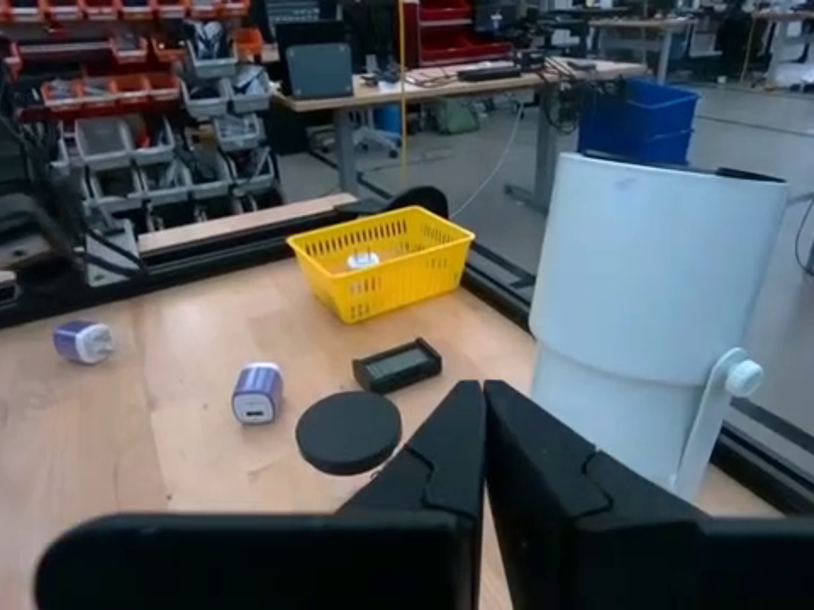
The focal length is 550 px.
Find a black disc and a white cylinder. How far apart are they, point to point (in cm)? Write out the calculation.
Black disc: pixel (348, 431), depth ~ 24.2 cm
White cylinder: pixel (653, 339), depth ~ 24.3 cm
Offset in the image plane ~ 14.1 cm
Depth offset = 24.3 - 24.2 = 0.1 cm
Total distance = sqrt(offset in the image plane**2 + depth offset**2) = sqrt(14.1**2 + 0.1**2) = 14.1 cm
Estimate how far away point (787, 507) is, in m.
0.31
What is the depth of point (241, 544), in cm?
3.5
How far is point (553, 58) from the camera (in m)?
2.75
